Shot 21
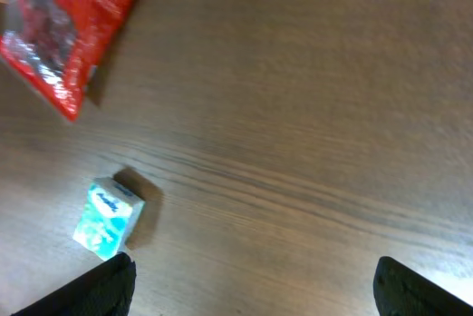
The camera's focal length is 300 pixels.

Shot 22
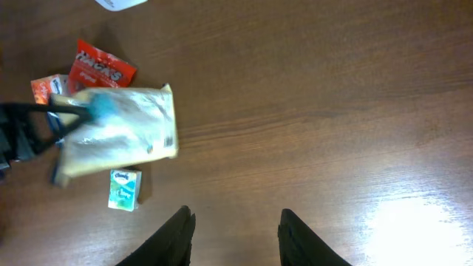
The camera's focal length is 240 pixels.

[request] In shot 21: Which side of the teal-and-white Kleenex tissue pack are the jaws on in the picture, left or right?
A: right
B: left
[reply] A
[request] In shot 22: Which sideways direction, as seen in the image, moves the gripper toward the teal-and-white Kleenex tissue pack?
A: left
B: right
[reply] A
